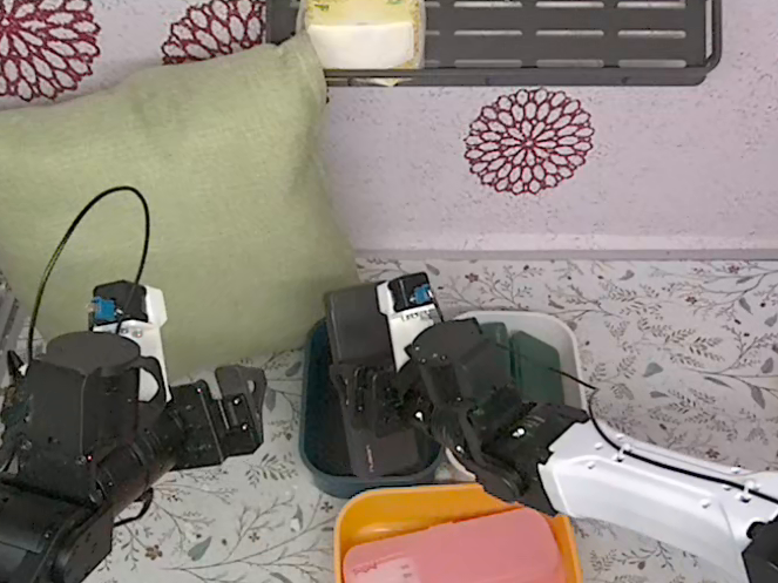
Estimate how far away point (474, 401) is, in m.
0.691
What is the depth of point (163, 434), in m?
0.621
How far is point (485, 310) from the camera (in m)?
1.182
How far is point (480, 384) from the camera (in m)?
0.685
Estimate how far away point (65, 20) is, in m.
1.007
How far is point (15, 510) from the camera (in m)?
0.497
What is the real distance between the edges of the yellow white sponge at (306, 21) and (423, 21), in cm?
12.2
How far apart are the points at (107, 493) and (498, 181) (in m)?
0.799
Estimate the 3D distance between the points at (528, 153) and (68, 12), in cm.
59.5
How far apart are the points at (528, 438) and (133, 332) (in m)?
0.308
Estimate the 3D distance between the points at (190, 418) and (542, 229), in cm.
76.0
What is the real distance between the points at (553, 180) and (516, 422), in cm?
59.4
